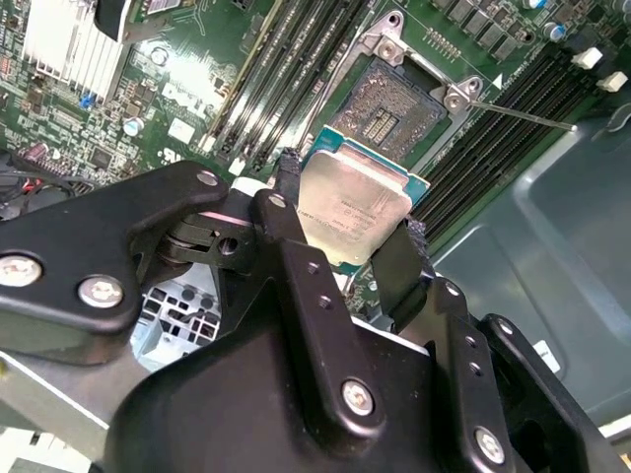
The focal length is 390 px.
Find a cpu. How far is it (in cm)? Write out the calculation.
Pixel: (356, 208)
Edges: (299, 175), (391, 233)
Span in the image = sqrt((391 - 299)**2 + (233 - 175)**2) = 109 px
Physical span ~ 4.3 cm
Depth = focal length * physical span / span in the image = 390 * 4.3 / 109 = 15.4 cm
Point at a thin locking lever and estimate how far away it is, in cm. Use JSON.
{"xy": [522, 116], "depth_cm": 21.8}
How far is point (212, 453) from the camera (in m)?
0.050
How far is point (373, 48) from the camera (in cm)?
20.0
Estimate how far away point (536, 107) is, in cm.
21.5
